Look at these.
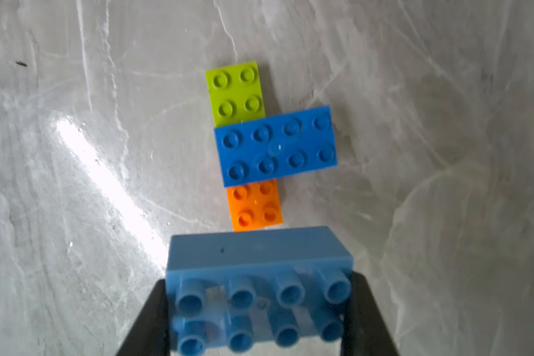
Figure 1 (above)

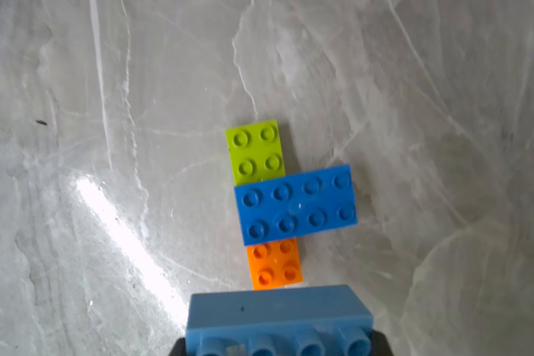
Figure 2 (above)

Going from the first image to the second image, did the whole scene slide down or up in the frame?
down

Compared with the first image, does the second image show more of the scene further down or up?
up

